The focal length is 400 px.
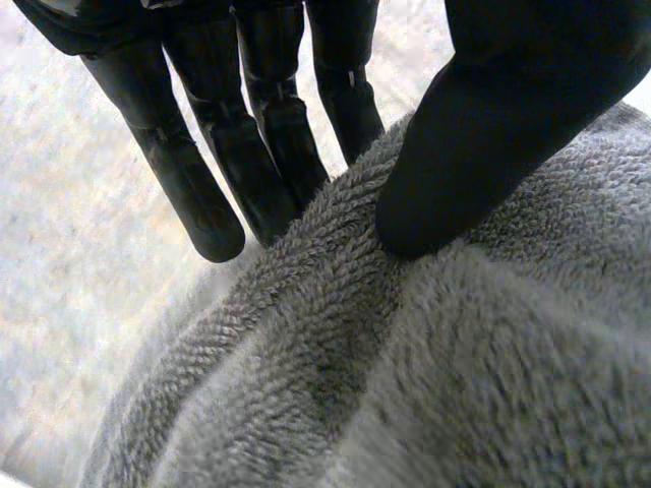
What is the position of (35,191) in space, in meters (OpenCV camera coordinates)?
(-0.280, -0.054, 0.380)

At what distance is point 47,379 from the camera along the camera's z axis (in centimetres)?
36.8

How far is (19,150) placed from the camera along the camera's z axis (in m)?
0.380

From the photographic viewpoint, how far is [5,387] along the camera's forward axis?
35.8 cm

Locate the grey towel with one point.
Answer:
(427, 386)

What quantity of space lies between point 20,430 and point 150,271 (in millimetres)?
177

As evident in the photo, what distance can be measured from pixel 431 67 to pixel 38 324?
549 millimetres

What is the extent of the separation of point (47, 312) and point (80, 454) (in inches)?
5.40

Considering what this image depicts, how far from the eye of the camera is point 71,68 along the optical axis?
1.316ft

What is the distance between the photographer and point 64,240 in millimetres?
384

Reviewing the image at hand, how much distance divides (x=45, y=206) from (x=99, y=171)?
0.059m

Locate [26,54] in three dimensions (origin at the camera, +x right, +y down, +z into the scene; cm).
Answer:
(-29.5, -19.0, 39.0)

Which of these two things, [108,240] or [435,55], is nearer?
[108,240]

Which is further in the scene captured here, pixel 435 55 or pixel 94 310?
pixel 435 55

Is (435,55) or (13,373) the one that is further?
(435,55)

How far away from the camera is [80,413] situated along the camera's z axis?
37.3cm

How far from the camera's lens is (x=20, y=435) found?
358mm

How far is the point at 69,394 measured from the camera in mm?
372
